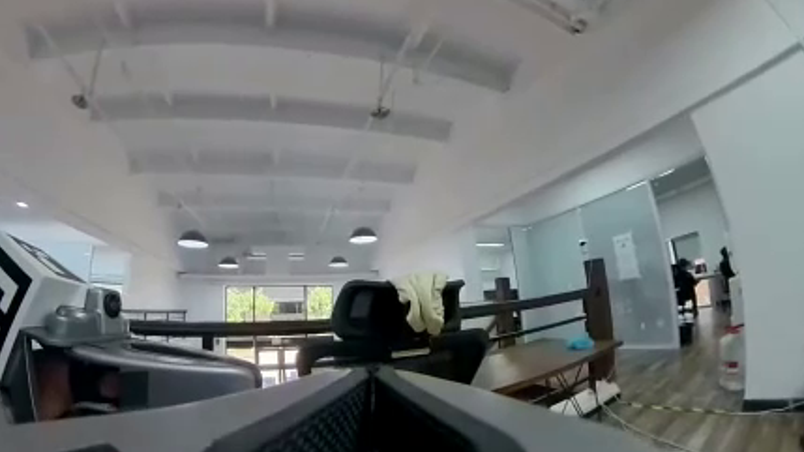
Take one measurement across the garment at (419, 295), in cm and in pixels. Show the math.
Real span ≈ 11.7 cm
Edges: (419, 272), (419, 332)
Apparent span = 332 - 272 = 60 px
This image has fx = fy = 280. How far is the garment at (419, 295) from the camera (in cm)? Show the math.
Distance = focal length · real span / apparent span = 280 · 11.7 / 60 = 54.6 cm
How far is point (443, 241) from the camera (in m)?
5.212
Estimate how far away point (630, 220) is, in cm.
335.7
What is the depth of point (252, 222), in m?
6.179
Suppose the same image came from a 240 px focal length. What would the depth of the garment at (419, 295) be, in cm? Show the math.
Distance = focal length · real span / apparent span = 240 · 11.7 / 60 = 46.8 cm
